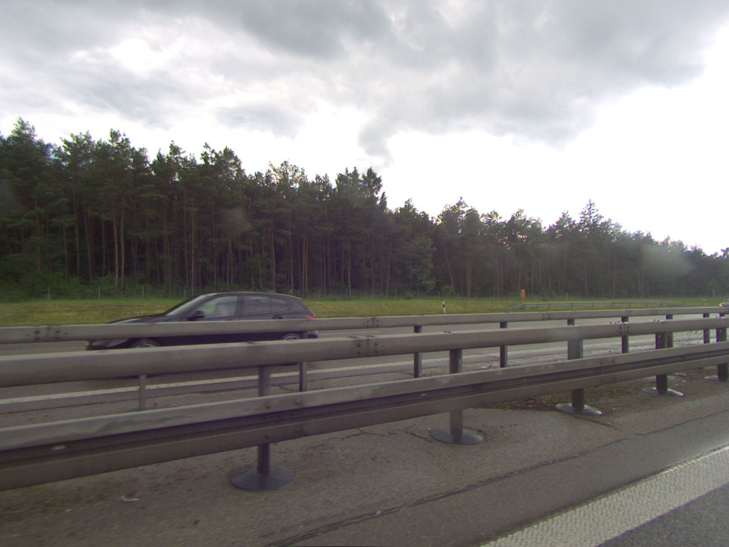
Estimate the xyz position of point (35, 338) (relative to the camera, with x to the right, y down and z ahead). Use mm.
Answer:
(-3287, 628, 4301)

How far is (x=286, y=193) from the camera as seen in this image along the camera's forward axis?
1991 inches

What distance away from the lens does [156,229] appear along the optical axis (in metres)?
40.4

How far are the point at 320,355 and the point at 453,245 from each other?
63.7 m

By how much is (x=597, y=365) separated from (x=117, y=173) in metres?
43.9

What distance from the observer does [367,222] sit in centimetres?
5906

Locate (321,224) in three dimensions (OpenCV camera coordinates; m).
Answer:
(-4.70, -5.25, 49.31)

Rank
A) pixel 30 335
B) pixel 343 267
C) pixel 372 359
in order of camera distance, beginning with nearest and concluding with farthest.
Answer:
pixel 372 359
pixel 30 335
pixel 343 267

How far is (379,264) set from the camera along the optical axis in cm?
5966

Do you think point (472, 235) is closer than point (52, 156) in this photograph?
No

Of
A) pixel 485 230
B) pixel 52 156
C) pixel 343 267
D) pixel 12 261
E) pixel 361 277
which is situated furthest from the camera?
pixel 485 230

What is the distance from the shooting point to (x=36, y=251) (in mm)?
37028

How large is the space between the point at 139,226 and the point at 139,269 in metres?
4.37

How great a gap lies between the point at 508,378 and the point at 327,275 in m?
52.0

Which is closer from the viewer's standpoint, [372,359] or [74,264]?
[372,359]

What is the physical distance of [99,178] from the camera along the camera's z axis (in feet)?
129

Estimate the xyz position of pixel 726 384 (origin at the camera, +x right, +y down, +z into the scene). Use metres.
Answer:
(5.39, 1.59, 7.00)

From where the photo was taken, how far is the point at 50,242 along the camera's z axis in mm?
35329

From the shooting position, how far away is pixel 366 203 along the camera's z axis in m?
54.5

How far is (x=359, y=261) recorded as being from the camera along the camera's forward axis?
2182 inches

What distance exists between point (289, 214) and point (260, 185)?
4.52m

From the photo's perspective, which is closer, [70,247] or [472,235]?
[70,247]

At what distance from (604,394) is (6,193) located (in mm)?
49189
